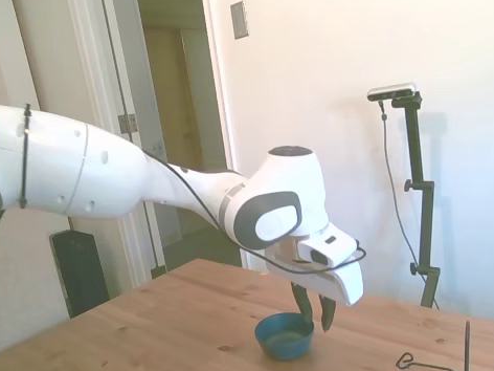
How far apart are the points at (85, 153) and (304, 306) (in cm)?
48.6
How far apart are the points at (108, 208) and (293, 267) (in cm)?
36.3
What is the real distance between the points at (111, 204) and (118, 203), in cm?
0.8
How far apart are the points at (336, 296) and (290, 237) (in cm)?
12.4
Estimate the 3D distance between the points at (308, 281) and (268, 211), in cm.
19.6
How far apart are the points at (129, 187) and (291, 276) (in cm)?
37.1
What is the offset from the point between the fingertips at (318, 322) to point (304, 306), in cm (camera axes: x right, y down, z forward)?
-2.8, -3.1, -0.7
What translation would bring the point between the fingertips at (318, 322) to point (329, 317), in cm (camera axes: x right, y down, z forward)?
1.3, -1.9, -3.7
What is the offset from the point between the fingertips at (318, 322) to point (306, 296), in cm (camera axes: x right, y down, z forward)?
-2.5, -5.2, -1.2
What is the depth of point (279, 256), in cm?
74.3
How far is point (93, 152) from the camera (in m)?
0.435
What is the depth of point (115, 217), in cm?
48.5
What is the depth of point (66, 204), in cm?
45.5
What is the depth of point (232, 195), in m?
0.593
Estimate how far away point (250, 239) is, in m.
0.576
